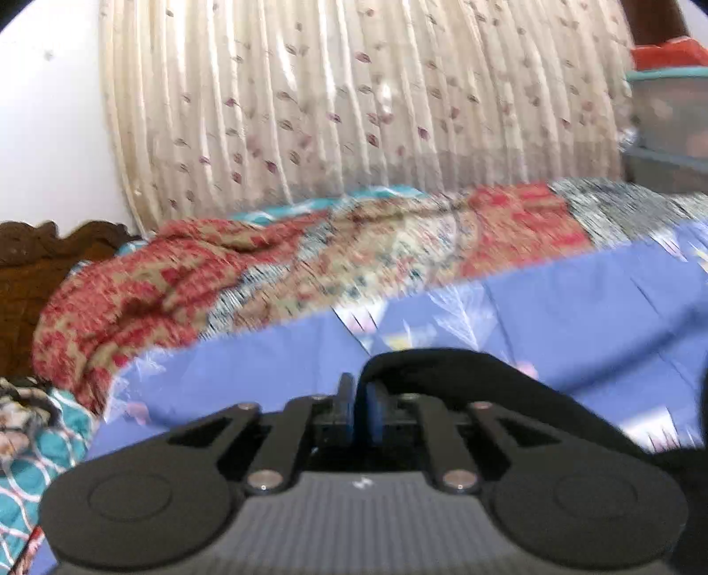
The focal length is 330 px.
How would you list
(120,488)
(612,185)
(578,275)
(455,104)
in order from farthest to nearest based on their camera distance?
(455,104) → (612,185) → (578,275) → (120,488)

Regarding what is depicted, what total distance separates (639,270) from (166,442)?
608mm

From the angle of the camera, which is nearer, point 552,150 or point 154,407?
point 154,407

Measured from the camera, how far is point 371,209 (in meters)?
0.884

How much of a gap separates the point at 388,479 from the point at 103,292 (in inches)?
35.13

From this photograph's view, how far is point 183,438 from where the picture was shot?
0.072 meters

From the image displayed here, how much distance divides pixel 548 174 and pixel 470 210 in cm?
63.9

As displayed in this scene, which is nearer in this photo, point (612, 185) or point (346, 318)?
point (346, 318)

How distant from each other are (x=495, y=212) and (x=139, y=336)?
0.856 m

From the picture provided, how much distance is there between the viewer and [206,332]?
597 millimetres

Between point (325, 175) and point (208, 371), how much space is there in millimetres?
826

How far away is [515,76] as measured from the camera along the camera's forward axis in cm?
87.1

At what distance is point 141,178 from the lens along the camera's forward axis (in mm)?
1081

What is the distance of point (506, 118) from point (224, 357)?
114.3 cm

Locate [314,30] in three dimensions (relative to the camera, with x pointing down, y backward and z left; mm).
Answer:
(-936, -837, 164)

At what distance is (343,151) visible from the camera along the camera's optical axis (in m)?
1.054

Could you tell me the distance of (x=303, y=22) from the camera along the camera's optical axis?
32.36 inches

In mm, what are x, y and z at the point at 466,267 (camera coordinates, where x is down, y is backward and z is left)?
(-55, -495, -162)

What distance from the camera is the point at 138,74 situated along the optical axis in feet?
2.850

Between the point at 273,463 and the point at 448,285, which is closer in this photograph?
the point at 273,463

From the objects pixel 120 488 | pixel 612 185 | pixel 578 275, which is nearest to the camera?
pixel 120 488

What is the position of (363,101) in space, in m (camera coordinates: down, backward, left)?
(-0.680, -0.966, -0.004)

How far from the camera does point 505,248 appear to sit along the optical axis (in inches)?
20.62
